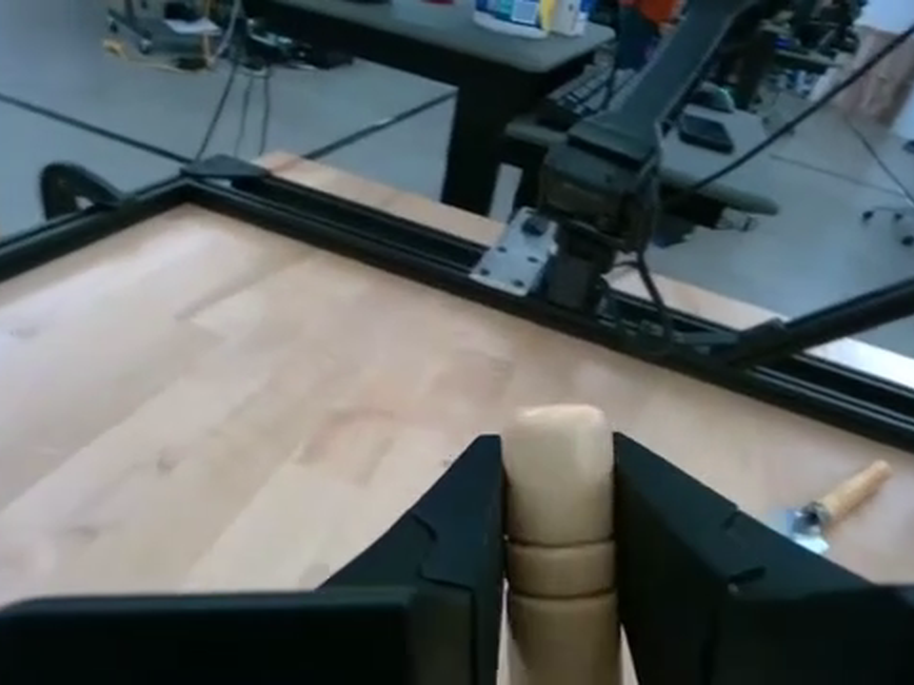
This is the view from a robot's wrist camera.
What's the camera depth reading for the pale wooden tool handle at (865, 484) in inches? A rough figure will do. Don't use digits.
Seventeen inches.
pointing at the pale wooden tool handle at (865, 484): required horizontal and vertical move
Give it in inches. A rough figure will do. Don't use digits.
Right by ten inches; down by seven inches.
